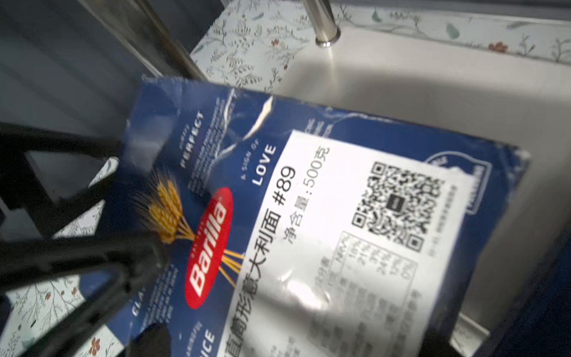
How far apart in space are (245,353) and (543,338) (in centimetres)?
14.3

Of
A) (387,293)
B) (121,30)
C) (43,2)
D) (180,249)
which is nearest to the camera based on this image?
(387,293)

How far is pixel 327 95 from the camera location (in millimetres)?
302

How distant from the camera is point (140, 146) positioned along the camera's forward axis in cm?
16.7

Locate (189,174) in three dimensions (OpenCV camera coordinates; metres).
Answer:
(-0.048, -0.002, 0.143)

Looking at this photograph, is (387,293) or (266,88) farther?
(266,88)

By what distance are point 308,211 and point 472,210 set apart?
4.8 cm

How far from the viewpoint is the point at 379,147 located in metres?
0.088

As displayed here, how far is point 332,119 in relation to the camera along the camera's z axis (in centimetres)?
9.9

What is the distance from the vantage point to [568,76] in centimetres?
21.3

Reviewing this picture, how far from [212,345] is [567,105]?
0.277 metres

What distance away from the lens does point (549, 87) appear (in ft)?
0.705

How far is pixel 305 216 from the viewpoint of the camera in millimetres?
98

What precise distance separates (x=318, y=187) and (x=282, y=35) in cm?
44.7

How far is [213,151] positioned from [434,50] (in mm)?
246

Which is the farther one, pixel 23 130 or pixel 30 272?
pixel 23 130

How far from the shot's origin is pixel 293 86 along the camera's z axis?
32.7cm

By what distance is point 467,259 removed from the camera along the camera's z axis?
0.244ft

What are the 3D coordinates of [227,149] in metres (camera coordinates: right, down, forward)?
(-0.026, -0.012, 0.128)

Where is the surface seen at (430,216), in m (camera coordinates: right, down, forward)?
(0.040, 0.010, 0.078)

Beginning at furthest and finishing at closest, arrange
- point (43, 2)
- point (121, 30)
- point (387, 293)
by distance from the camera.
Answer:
point (43, 2) → point (121, 30) → point (387, 293)

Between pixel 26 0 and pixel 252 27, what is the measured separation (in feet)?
1.103

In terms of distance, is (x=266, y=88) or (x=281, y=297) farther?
(x=266, y=88)
